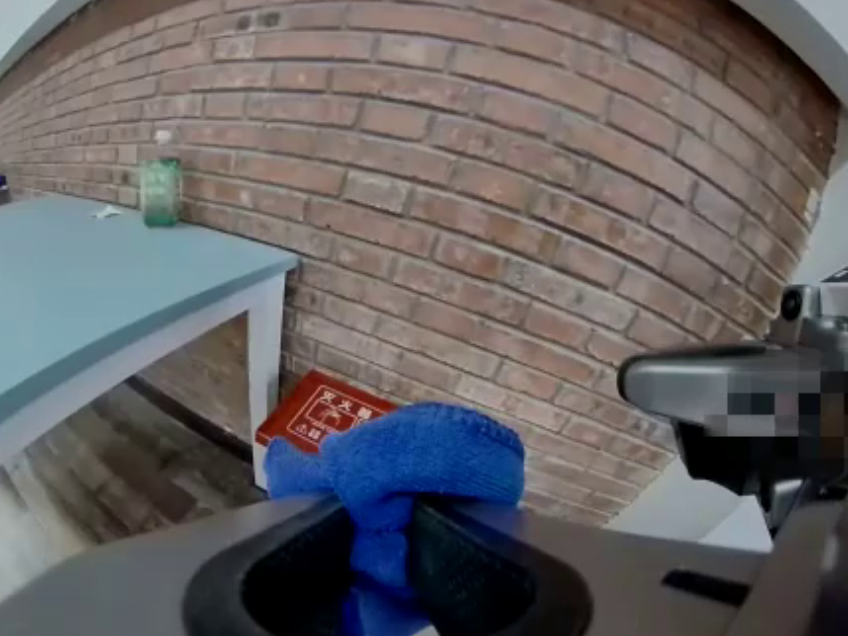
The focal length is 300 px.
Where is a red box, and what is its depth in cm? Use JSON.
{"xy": [325, 415], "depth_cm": 52.9}
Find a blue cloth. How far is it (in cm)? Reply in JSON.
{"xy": [404, 475], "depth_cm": 8.5}
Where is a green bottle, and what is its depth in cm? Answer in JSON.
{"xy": [163, 184], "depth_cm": 48.4}
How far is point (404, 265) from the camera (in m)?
0.514
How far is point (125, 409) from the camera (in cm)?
96.9
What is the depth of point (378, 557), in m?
0.090
